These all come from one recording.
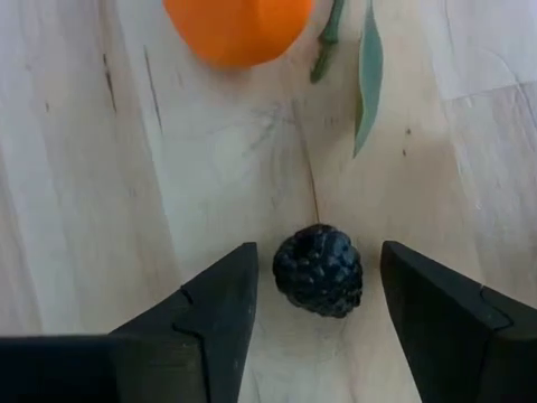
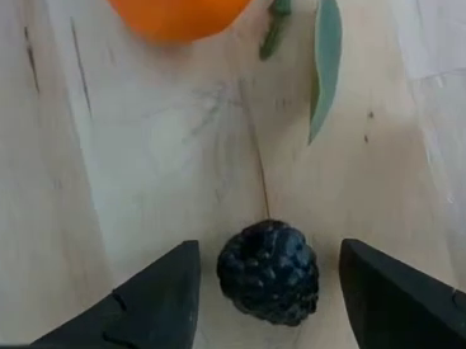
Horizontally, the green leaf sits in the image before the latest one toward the right.
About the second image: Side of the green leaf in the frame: right.
